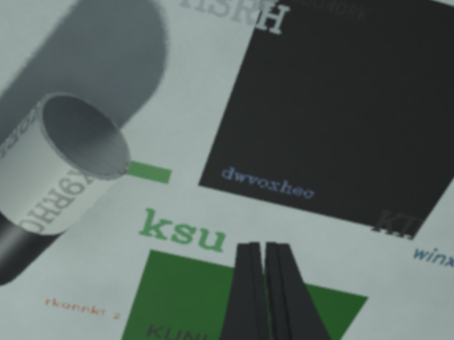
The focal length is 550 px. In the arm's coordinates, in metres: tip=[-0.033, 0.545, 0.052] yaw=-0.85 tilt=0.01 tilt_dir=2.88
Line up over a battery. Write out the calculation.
Battery: pixel (31, 190)
Spot straight below the gripper: (245, 81)
Error right in the picture: about -0.061 m
Error up in the picture: about -0.017 m
Picture right, in the arm's axes = (cos(yaw), sin(yaw)) = (cos(-0.85), sin(-0.85)) = (0.660, -0.751)
Picture up, in the arm's axes = (-sin(yaw), cos(yaw)) = (0.751, 0.660)
Move = error right * picture right + error up * picture up = -0.061 * (0.660, -0.751) + (-0.017) * (0.751, 0.660) = (-0.053, 0.035) m
New position = tip + move = (-0.033, 0.545) + (-0.053, 0.035) = (-0.086, 0.580) m
Distance to move = sqrt((-0.053)^2 + 0.035^2) = 0.064 m
Lined up to begin with (within 0.02 m)? 0.064 >= 0.02, so no
